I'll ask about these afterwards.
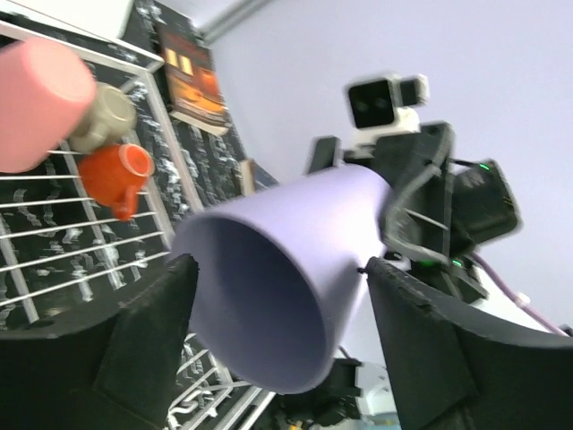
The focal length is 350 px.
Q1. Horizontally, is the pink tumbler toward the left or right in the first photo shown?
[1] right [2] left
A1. 2

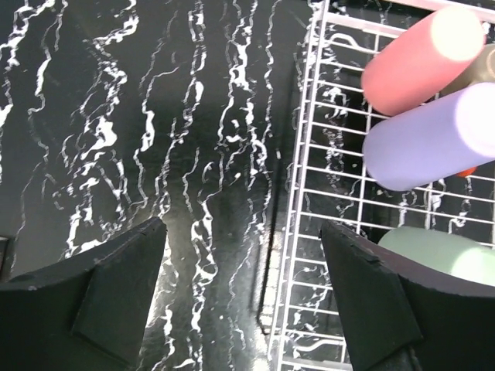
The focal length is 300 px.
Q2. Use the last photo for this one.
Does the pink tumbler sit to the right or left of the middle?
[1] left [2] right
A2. 2

